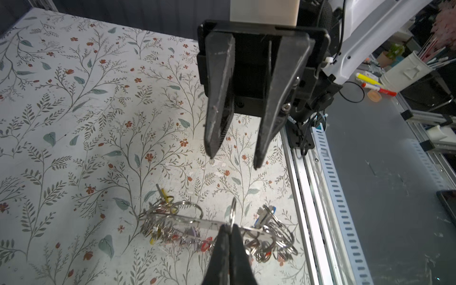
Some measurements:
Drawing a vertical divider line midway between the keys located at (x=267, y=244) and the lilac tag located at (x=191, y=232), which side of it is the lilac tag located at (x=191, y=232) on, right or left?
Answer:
left
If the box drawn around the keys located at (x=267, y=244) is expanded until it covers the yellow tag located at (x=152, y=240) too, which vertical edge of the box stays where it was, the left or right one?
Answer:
right
